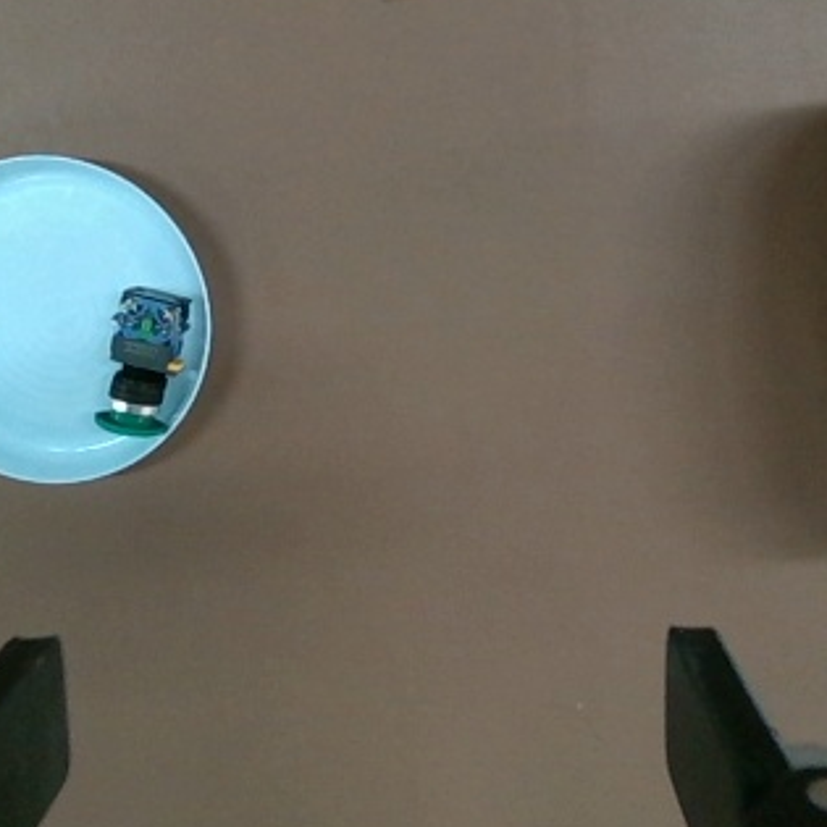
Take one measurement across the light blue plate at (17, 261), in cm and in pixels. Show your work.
Actual size: about 18.4 cm
Edge pixels: (47, 156), (47, 481)
Size in pixels = 481 - 156 = 325 px
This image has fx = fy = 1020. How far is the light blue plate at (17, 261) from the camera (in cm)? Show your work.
Distance = focal length * actual size / size in pixels = 1020 * 18.4 / 325 = 57.7 cm
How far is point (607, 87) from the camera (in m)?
0.557
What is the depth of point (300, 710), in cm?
60.1
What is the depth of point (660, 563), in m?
0.584
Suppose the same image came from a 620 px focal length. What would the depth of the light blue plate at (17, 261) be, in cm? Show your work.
Distance = focal length * actual size / size in pixels = 620 * 18.4 / 325 = 35.1 cm
